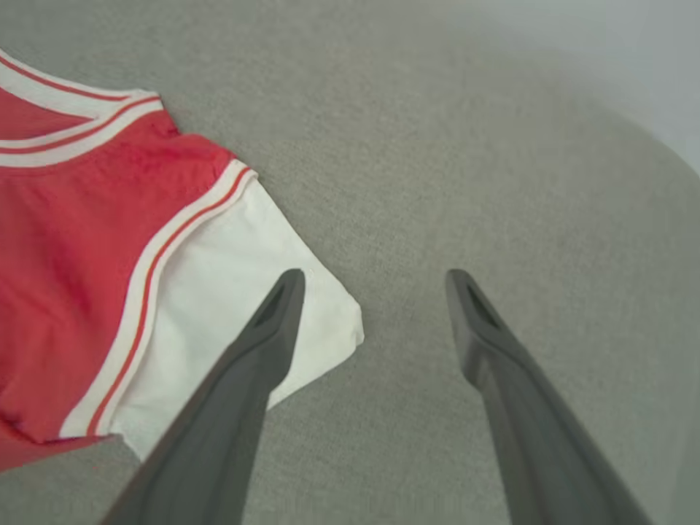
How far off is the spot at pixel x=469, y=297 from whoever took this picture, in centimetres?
9.3cm
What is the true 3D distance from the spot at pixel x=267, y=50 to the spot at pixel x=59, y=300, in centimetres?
20.1cm
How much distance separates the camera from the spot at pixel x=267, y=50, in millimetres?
250mm
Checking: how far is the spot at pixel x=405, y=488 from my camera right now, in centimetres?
21.3cm
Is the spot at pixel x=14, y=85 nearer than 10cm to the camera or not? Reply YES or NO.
NO
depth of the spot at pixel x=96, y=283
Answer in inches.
7.3in
